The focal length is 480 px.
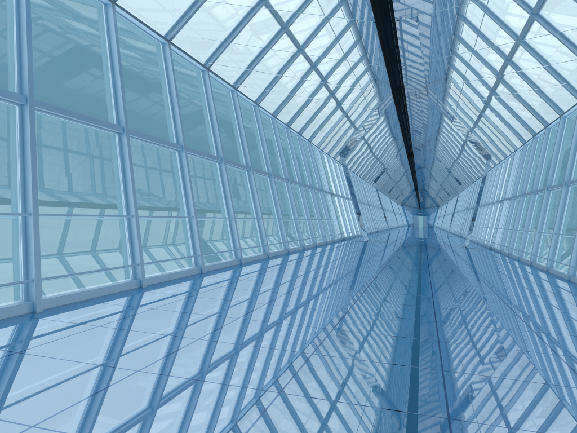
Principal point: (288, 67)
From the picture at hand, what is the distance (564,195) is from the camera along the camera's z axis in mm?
12656

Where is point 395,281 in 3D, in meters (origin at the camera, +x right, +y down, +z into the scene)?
(1.98, 3.93, 8.80)

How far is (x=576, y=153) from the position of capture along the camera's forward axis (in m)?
12.8

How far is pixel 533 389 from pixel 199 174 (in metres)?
31.6

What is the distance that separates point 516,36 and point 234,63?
5.75 m

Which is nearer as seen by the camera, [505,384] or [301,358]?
[505,384]

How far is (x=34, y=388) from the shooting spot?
286 cm

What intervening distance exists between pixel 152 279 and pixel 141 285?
12.8 inches

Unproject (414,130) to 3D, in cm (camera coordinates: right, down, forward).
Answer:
(366, 182, 1387)

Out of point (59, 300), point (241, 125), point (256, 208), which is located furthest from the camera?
point (241, 125)

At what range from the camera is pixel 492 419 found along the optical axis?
9.06 feet

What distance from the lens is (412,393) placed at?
3111 mm

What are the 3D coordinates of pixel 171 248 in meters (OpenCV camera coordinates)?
(-8.21, 12.61, 33.32)

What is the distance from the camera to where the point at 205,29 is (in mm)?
8586

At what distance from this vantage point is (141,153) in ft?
128

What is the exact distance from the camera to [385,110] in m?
11.7

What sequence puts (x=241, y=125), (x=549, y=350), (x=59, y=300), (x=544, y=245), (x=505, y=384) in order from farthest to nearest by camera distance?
(x=544, y=245) → (x=241, y=125) → (x=59, y=300) → (x=549, y=350) → (x=505, y=384)

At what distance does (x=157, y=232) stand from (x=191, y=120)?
28.0 feet

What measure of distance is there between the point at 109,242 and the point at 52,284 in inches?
295

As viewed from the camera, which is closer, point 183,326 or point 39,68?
point 183,326

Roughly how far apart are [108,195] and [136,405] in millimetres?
40720

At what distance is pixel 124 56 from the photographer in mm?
46071

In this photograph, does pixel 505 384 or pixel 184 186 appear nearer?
pixel 505 384
